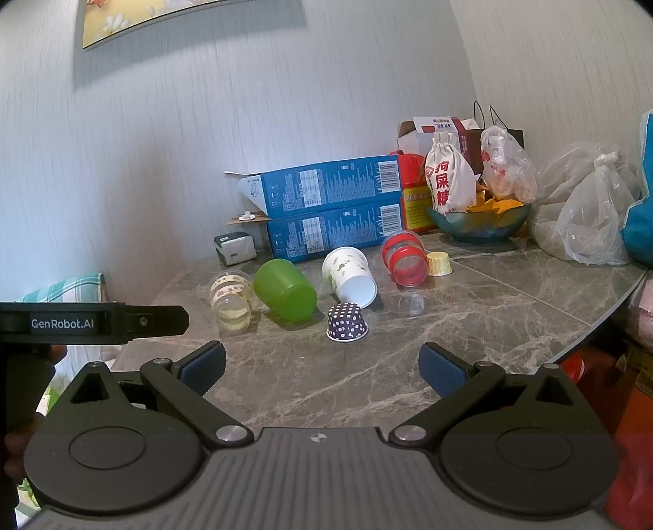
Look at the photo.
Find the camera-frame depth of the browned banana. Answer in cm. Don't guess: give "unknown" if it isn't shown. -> unknown
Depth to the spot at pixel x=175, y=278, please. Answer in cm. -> 71.3 cm
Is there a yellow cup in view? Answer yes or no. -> yes
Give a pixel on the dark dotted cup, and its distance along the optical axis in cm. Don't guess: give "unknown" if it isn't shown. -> x=346, y=322, 32.7 cm
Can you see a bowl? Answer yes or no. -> yes
